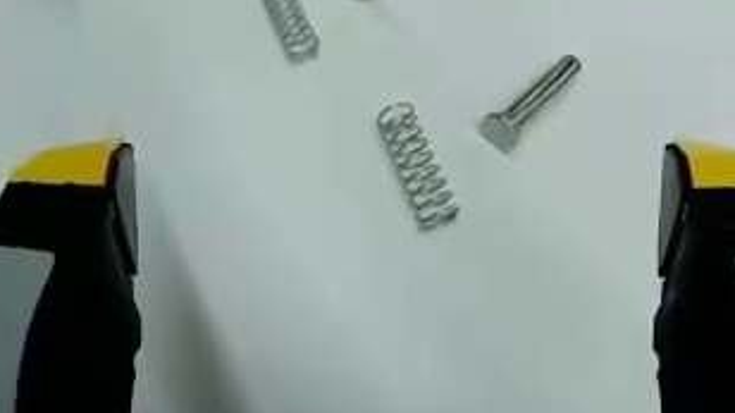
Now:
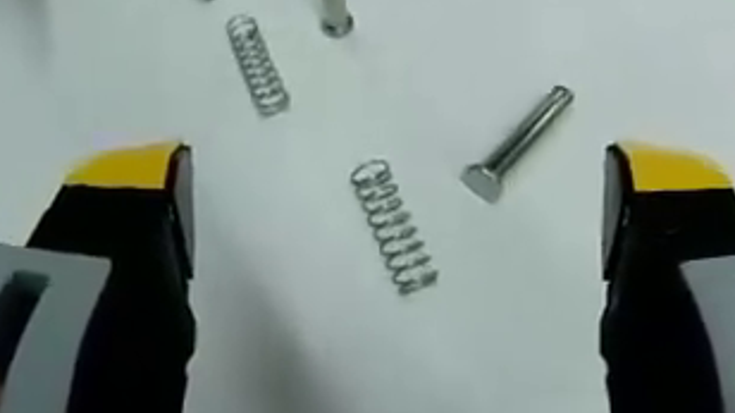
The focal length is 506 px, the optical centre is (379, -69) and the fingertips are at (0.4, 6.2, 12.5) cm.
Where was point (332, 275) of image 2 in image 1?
[358, 210]
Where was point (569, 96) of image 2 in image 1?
[577, 65]
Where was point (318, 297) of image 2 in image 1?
[344, 228]
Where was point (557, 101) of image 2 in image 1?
[567, 68]
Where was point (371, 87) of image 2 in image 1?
[394, 44]
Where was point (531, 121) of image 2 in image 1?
[545, 83]
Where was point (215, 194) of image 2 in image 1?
[241, 132]
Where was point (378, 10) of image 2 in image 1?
out of view
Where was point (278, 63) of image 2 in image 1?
[308, 14]
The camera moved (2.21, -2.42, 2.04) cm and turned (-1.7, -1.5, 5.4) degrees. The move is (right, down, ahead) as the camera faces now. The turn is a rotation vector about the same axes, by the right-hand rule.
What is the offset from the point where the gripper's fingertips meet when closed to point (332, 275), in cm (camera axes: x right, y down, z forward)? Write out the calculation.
Match in image 1: (358, 210)
Lens distortion: too large to triangulate
Estimated depth ≈ 14.8 cm
Right of the camera ≈ -1.7 cm
Down from the camera ≈ 12.2 cm
Offset = (right, down, depth) − fingertips = (-1.7, 12.2, 14.8) − (0.4, 6.2, 12.5) = (-2.1, 6.0, 2.3) cm
If I closed now, would that point be between the fingertips? no
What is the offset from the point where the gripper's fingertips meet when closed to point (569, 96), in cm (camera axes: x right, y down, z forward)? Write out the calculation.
Match in image 1: (577, 65)
Lens distortion: too large to triangulate
Estimated depth ≈ 19.9 cm
Right of the camera ≈ 8.1 cm
Down from the camera ≈ 7.1 cm
Offset = (right, down, depth) − fingertips = (8.1, 7.1, 19.9) − (0.4, 6.2, 12.5) = (7.7, 0.9, 7.4) cm
If I closed now, would that point be between the fingertips? no
